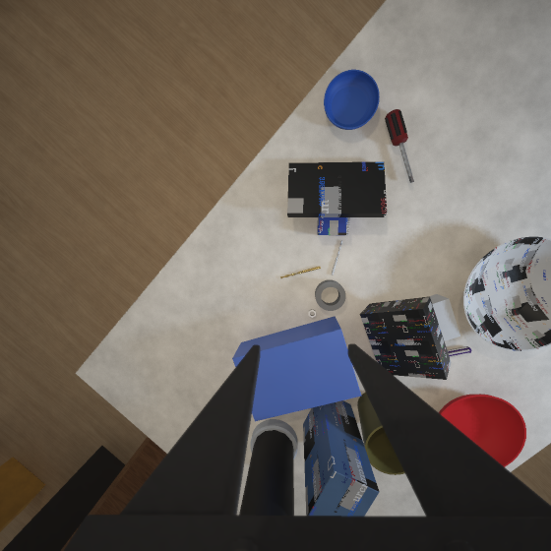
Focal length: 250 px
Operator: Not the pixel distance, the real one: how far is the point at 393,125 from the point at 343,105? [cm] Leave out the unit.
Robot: 8
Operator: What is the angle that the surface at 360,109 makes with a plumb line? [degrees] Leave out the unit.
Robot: 88
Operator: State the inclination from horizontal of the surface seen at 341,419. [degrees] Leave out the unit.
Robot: 90
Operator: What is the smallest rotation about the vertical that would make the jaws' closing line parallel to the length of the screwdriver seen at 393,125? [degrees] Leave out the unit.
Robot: 71
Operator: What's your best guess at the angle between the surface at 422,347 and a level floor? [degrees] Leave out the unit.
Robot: 38
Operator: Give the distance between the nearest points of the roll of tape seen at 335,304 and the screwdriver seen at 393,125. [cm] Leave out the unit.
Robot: 19
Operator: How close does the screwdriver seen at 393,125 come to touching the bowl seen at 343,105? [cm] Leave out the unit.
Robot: 2
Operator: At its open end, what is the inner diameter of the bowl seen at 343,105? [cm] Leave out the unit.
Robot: 8
